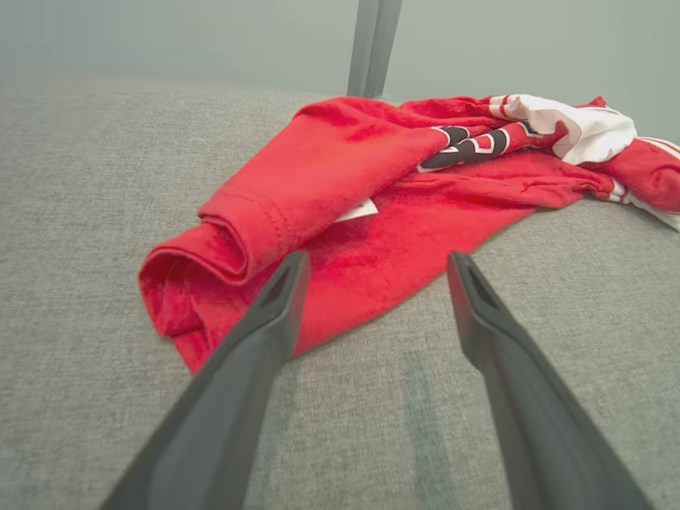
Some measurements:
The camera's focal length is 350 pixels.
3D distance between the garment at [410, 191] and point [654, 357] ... 13.7 centimeters
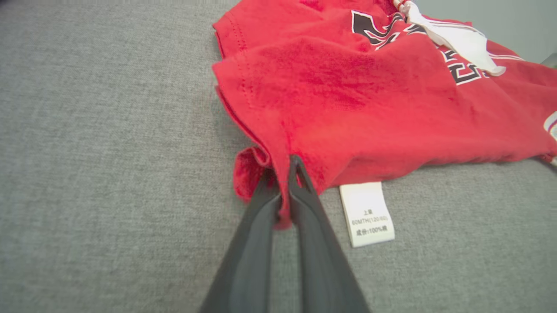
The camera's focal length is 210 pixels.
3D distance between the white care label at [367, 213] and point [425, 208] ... 4.0 centimeters
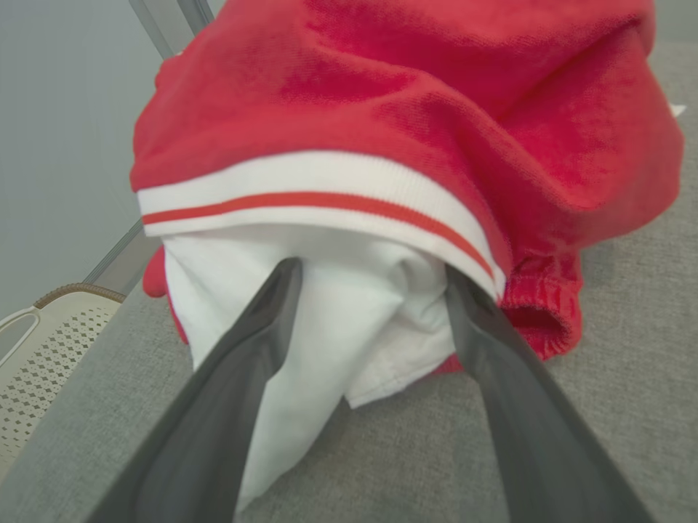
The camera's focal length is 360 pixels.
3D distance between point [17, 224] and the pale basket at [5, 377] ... 19.6 centimeters
